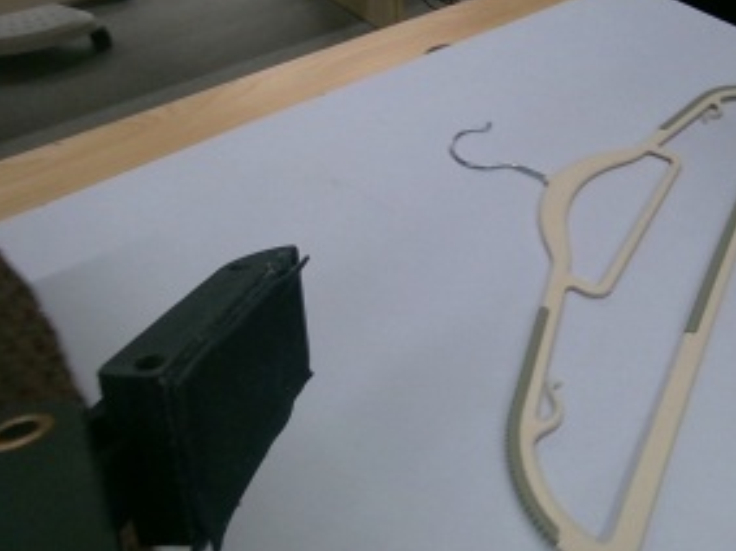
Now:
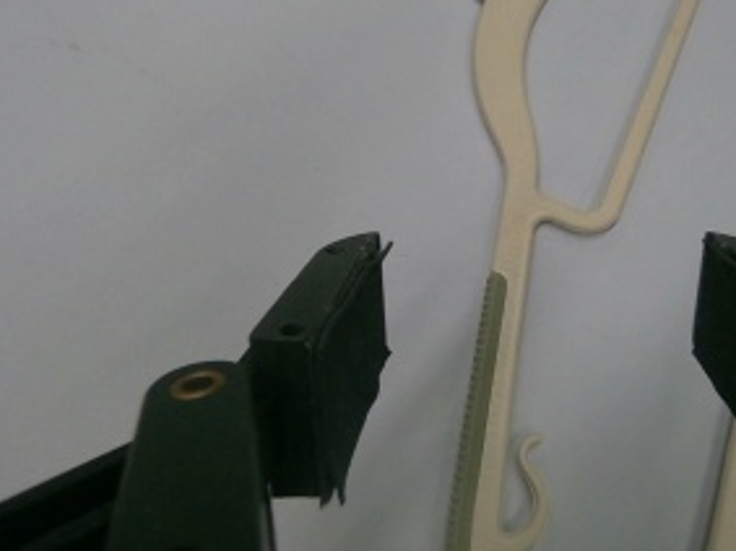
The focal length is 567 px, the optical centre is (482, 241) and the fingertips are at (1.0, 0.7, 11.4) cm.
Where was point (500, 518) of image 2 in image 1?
[536, 413]
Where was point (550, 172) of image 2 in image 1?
[576, 265]
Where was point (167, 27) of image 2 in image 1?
[381, 178]
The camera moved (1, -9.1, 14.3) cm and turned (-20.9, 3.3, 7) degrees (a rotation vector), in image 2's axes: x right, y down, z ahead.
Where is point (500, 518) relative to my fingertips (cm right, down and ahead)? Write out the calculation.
In image 1: (536, 413)
Lens distortion: small
With the camera's turn undone = (536, 413) rotated by (20.9, -3.3, -7) degrees = (509, 196)
Parallax in y = 196 - 518 = -322 px
Pixels from centre = 196 - 241 = -45 px
Depth = (focal length × move down - pixels from centre × move ahead) / parallax = (567 × (-9.1) - (-45) × 14.3) / (-322) = (-5159.7 - (-643.5)) / (-322) = -4516.2 / (-322) = 14.0 cm
Right of the camera = (x - centre x) × depth / focal length = (500 - 482) × 14.0 / 567 = 0.4 cm
Down from the camera = (y - centre y) × depth / focal length = (518 - 241) × 14.0 / 567 = 6.8 cm
Offset = (right, down, depth) - fingertips = (0.4, 6.8, 14.0) - (1.0, 0.7, 11.4) = (-0.6, 6.1, 2.6) cm
Between the fingers? no
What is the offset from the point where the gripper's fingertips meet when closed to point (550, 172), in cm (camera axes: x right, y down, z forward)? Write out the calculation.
In image 1: (576, 265)
Lens distortion: small
With the camera's turn undone = (576, 265) rotated by (20.9, -3.3, -7) degrees = (536, 42)
Parallax in y = 42 - 172 = -130 px
Pixels from centre = 42 - 241 = -199 px
Depth = (focal length × move down - pixels from centre × move ahead) / parallax = (567 × (-9.1) - (-199) × 14.3) / (-130) = (-5159.7 - (-2845.7)) / (-130) = -2314 / (-130) = 17.8 cm
Right of the camera = (x - centre x) × depth / focal length = (550 - 482) × 17.8 / 567 = 2.1 cm
Down from the camera = (y - centre y) × depth / focal length = (172 - 241) × 17.8 / 567 = -2.2 cm
Offset = (right, down, depth) - fingertips = (2.1, -2.2, 17.8) - (1.0, 0.7, 11.4) = (1.1, -2.9, 6.4) cm
Between the fingers? no
